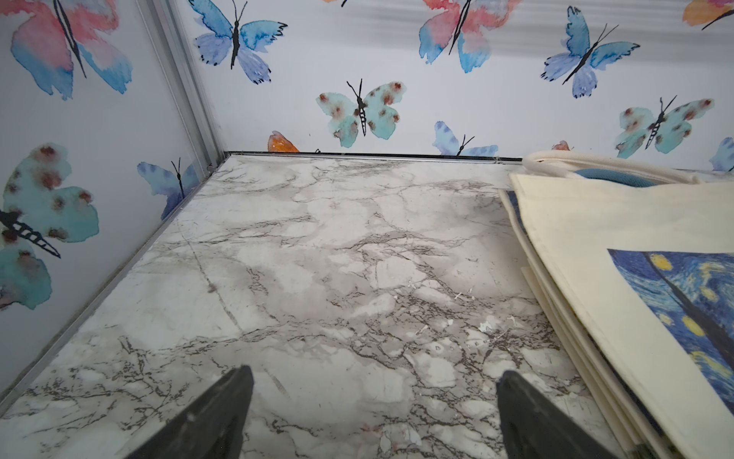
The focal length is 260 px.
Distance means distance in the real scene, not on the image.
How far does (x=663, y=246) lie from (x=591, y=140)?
334 mm

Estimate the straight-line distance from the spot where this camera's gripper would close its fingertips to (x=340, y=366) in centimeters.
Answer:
11.0

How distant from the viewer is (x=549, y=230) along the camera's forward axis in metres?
0.238

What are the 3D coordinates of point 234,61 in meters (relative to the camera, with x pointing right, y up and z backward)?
(-0.208, 0.248, -0.393)

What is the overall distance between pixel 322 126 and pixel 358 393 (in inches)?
16.04

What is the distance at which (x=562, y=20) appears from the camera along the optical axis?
382 mm

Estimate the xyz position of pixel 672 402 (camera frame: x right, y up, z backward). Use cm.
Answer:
(17.0, -8.9, -14.4)

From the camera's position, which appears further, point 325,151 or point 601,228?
point 325,151

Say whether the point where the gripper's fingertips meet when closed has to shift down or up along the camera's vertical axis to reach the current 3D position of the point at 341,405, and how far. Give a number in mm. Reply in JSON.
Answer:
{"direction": "down", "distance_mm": 59}

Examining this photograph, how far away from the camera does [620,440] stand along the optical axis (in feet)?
0.526

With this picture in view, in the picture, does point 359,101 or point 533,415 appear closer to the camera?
point 533,415

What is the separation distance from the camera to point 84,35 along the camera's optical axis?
28.8 cm

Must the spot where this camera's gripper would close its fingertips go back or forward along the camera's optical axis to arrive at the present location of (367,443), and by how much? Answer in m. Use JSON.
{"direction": "forward", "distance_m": 0.066}

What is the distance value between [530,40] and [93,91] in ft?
1.943

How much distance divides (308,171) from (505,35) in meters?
0.360

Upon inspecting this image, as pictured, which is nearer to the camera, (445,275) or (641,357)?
(641,357)

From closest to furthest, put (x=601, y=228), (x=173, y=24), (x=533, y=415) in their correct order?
(x=533, y=415) → (x=601, y=228) → (x=173, y=24)

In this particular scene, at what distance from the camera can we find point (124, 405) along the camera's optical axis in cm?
17.0

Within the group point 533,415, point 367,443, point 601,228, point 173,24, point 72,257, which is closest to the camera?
point 533,415

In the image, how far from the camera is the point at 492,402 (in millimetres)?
179

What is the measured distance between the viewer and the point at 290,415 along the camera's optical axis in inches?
6.69

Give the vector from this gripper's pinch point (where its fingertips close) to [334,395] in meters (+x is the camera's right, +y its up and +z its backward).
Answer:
(-0.025, -0.055, -0.085)

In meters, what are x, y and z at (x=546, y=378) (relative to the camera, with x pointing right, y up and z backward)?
(0.132, -0.101, -0.192)

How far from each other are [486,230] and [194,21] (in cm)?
48.0

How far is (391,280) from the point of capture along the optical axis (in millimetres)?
254

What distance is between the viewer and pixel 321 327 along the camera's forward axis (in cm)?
21.6

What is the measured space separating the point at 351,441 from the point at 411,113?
0.445 metres
